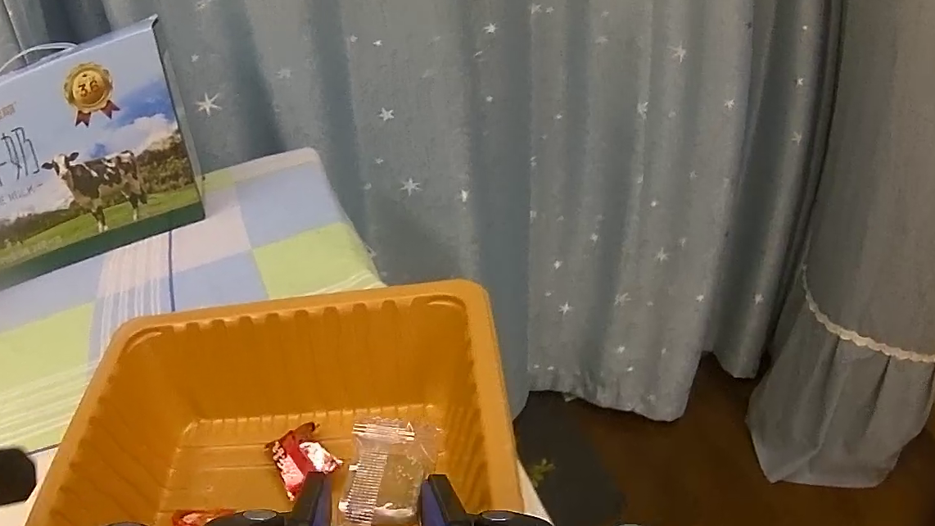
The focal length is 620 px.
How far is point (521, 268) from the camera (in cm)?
107.9
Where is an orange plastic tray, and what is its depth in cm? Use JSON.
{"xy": [188, 395], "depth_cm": 35.6}
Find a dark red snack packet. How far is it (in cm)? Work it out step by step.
Position in the image: (293, 454)
Opposite edges: (279, 473), (321, 445)
Size in pixels = √((321 − 279)² + (473 − 445)²) = 50 px
True size ≈ 2.6 cm
Distance from the camera = focal length × true size / size in pixels = 620 × 2.6 / 50 = 32.2 cm
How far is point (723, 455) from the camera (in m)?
1.15
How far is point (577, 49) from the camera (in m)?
0.84
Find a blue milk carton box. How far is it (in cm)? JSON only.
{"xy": [60, 161], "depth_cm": 50.8}
